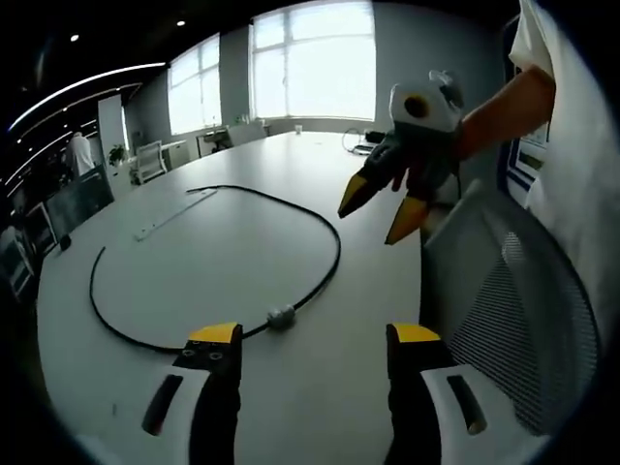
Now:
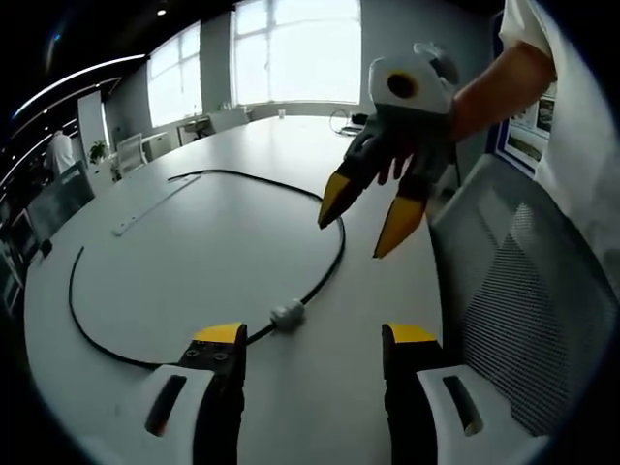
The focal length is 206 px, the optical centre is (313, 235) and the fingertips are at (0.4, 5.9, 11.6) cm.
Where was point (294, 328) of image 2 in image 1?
[286, 328]
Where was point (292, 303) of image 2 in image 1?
[285, 307]
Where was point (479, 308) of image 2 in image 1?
[459, 324]
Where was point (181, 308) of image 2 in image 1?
[193, 306]
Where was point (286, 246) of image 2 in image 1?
[289, 260]
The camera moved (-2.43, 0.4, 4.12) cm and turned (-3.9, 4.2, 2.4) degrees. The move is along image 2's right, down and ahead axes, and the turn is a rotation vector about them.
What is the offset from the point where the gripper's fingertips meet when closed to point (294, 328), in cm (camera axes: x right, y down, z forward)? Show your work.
In image 1: (286, 328)
Lens distortion: small
With the camera's turn undone = (286, 328) rotated by (3.9, -4.2, -2.4) degrees = (275, 314)
Disparity in x = 275 − 294 = -19 px
Pixels from centre = 275 − 313 = -38 px
Depth = (focal length × move right − pixels from centre × move ahead) / disparity = (206 × (-2.43) − (-38) × 4.12) / (-19) = (-500.58 − (-156.56)) / (-19) = -344.02 / (-19) = 18.1 cm
Right of the camera ≈ -1.8 cm
Down from the camera ≈ 8.9 cm
Offset = (right, down, depth) − fingertips = (-1.8, 8.9, 18.1) − (0.4, 5.9, 11.6) = (-2.2, 3.0, 6.5) cm
Is that point where the fingertips would close? no
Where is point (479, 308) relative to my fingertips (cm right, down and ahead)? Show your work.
In image 1: (459, 324)
Lens distortion: too large to triangulate
Depth by eye ≈ 16.3 cm
Right of the camera ≈ 18.5 cm
Down from the camera ≈ 8.2 cm
Offset = (right, down, depth) − fingertips = (18.5, 8.2, 16.3) − (0.4, 5.9, 11.6) = (18.1, 2.3, 4.7) cm
Is that point where the fingertips would close? no
